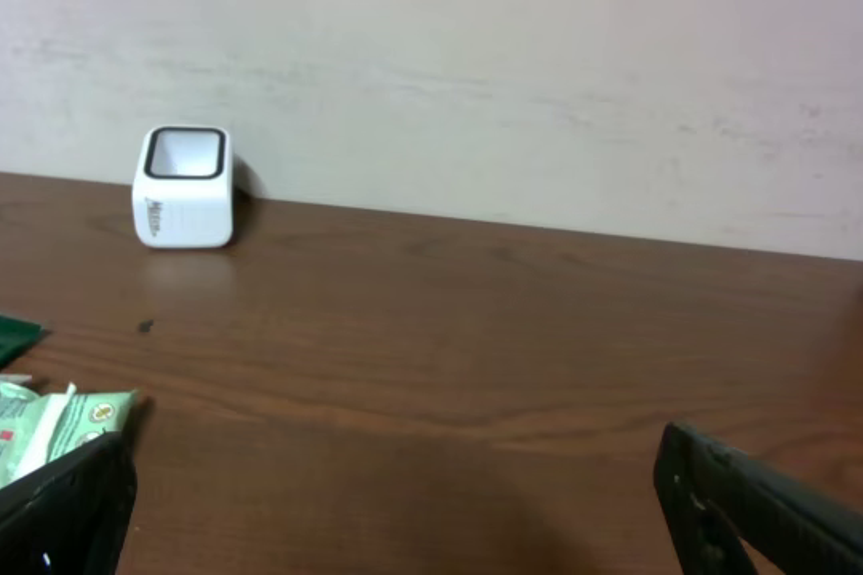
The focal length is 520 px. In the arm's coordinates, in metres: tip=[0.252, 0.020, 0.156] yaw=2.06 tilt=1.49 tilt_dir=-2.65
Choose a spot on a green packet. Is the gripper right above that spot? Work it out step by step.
Green packet: at (32, 425)
Spot straight below the gripper: below the picture
Offset right in the picture ≈ -0.177 m
Offset up in the picture ≈ 0.131 m
Picture right, in the arm's axes = (cos(yaw), sin(yaw)) = (cos(2.06), sin(2.06)) = (-0.470, 0.883)
Picture up, in the arm's axes = (-sin(yaw), cos(yaw)) = (-0.883, -0.470)
Move = offset right × picture right + offset up × picture up = -0.177 × (-0.470, 0.883) + 0.131 × (-0.883, -0.470) = (-0.032, -0.218) m
Target = tip + move = (0.252, 0.020) + (-0.032, -0.218) = (0.220, -0.198) m
Length of the move = √((-0.032)² + (-0.218)²) = 0.220 m
Lined up (within 0.02 m)? 0.220 ≥ 0.02, so no
